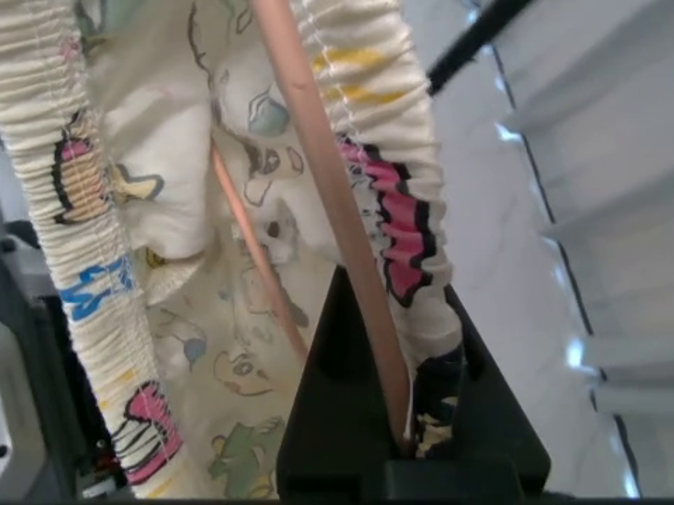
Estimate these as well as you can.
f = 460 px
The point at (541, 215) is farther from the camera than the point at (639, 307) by 0.7 feet.
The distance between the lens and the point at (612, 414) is 4.3 feet.
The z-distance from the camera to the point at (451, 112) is 4.7 feet.
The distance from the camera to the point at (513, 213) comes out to 4.7 feet.
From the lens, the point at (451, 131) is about 4.7 feet away.
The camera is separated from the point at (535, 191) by 4.9 feet.
